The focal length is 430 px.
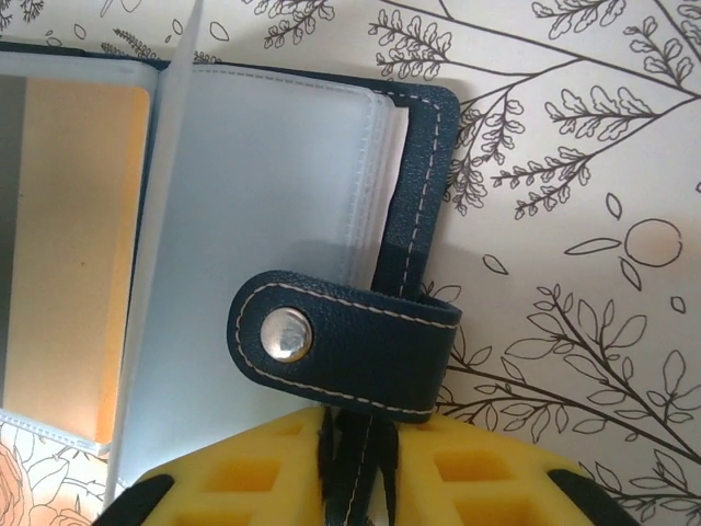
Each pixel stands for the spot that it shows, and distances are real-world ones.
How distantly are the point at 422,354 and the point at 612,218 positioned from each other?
4.4cm

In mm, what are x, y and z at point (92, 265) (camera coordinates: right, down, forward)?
(-63, 1, 102)

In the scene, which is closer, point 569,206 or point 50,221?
point 569,206

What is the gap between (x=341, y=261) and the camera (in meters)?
0.09

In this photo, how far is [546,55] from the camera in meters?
0.08

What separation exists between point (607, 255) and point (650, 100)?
0.03 meters

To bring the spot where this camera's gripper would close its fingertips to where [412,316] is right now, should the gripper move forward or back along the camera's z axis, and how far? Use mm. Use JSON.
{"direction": "back", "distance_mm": 19}

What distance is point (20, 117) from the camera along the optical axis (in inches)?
4.22

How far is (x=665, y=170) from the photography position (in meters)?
0.08

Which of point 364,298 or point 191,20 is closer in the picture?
point 364,298

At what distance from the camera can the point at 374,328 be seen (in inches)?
2.94

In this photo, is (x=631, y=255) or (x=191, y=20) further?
(x=191, y=20)

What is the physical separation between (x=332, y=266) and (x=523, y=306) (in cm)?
3.9

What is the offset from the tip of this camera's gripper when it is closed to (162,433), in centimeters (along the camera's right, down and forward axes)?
(-4.7, 0.5, 0.8)

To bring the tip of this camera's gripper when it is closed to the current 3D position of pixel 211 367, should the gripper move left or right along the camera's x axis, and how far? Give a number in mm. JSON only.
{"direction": "left", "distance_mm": 33}

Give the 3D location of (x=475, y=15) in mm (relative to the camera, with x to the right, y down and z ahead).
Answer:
(25, -50, 86)

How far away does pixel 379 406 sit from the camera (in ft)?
0.25

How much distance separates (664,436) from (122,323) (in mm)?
116

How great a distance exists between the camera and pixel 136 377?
102 mm

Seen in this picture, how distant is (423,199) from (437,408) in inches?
1.73

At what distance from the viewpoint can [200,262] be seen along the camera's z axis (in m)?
0.10

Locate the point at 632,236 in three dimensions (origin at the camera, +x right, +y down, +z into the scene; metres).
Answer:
(0.051, -0.005, 0.078)

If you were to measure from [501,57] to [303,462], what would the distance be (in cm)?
8.3

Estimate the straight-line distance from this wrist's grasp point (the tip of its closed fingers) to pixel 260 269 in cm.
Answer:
4.0

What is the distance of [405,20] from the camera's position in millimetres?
90
